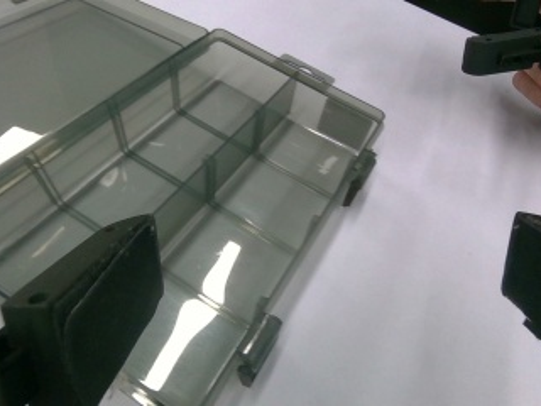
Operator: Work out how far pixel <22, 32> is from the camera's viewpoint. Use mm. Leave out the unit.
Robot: 276
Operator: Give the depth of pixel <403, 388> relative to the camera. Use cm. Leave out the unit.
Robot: 17.8
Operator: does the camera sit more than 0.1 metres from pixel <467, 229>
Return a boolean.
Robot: true
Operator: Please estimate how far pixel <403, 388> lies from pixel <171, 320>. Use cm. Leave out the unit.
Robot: 11.9
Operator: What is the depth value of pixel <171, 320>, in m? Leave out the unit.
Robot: 0.180
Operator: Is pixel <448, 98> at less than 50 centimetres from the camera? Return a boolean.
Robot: true
